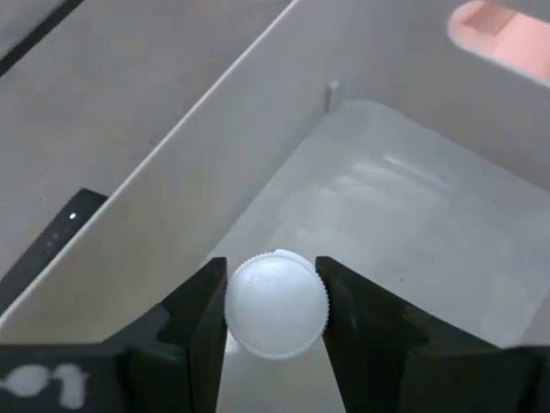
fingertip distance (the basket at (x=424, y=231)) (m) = 0.090
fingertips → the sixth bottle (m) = 0.022
